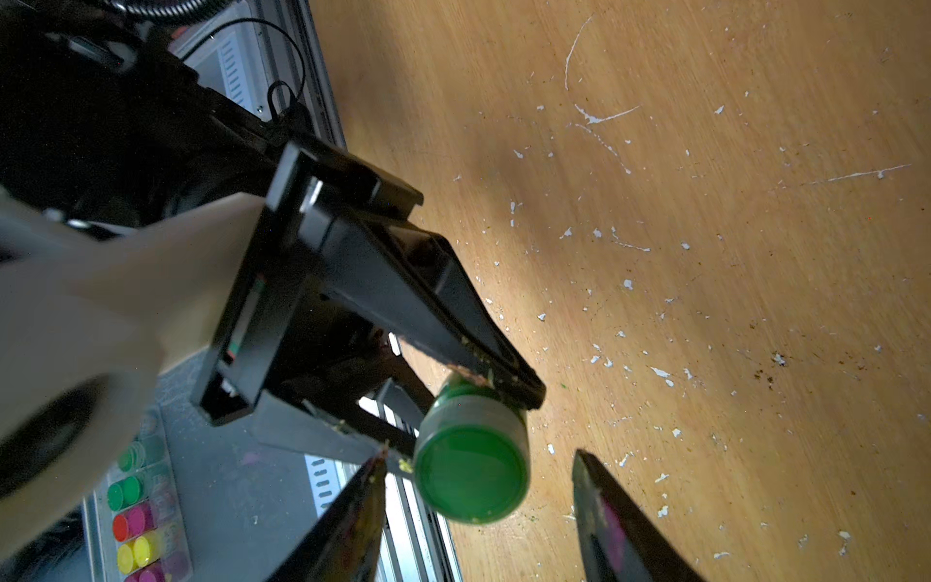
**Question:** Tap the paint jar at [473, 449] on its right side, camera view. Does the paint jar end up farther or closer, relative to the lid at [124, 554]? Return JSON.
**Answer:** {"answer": "closer"}

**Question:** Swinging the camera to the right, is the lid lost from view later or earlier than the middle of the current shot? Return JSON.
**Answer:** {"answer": "earlier"}

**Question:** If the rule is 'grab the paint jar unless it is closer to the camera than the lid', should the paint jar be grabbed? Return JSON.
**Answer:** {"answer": "no"}

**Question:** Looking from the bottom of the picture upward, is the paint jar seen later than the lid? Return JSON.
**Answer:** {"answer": "yes"}

